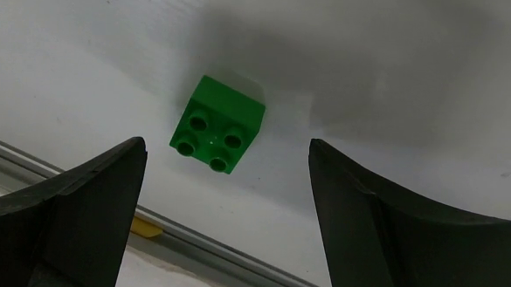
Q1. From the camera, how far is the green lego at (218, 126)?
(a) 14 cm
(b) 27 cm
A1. (a) 14 cm

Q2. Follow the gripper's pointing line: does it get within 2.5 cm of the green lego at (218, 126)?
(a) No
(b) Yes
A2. (b) Yes

